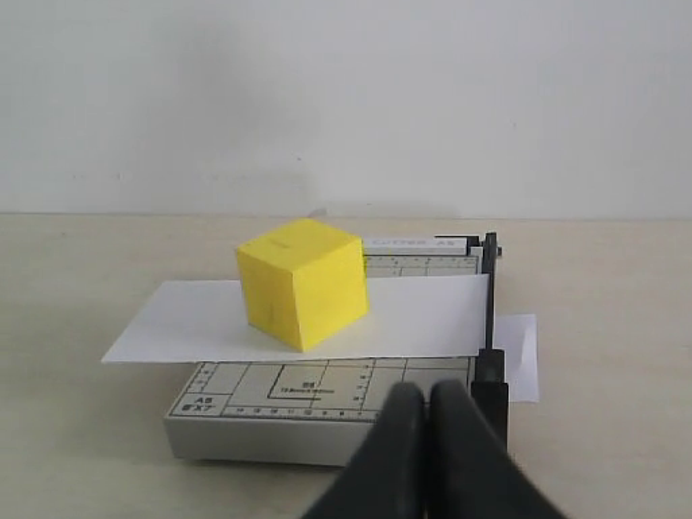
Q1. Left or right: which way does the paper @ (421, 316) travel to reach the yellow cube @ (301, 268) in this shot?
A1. left

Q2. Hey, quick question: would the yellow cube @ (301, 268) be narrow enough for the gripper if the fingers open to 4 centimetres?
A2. nope

